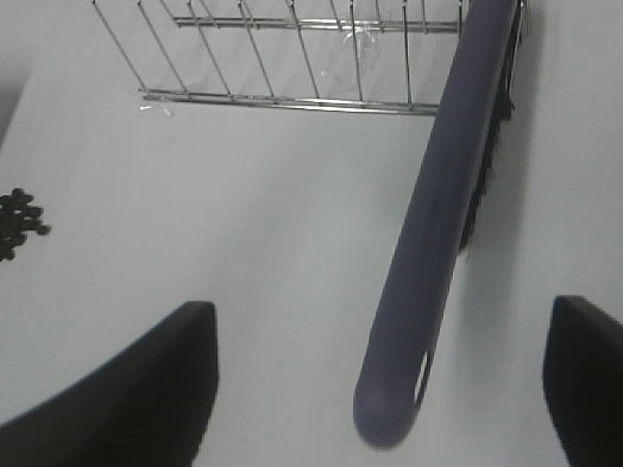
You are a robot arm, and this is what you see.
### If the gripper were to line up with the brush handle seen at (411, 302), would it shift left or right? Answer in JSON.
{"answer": "right"}

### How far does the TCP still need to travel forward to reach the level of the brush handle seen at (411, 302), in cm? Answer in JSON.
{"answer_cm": 12.2}

